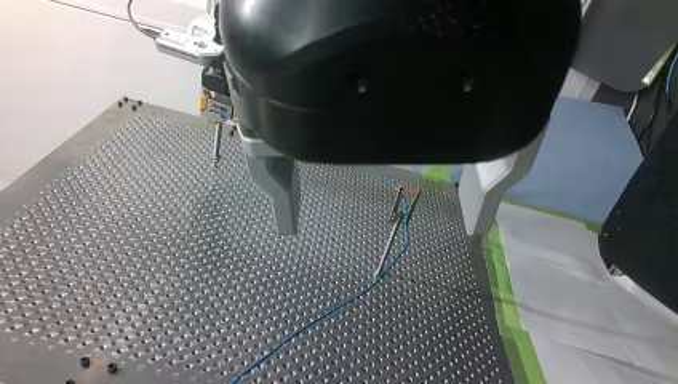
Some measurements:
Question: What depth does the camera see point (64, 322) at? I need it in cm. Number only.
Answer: 57.4

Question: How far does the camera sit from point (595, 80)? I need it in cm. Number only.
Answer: 161.9

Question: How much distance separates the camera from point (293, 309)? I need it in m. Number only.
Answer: 0.682

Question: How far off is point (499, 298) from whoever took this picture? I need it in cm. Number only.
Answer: 82.1

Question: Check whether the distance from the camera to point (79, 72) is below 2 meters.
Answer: Yep

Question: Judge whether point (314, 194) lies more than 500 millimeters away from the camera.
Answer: Yep

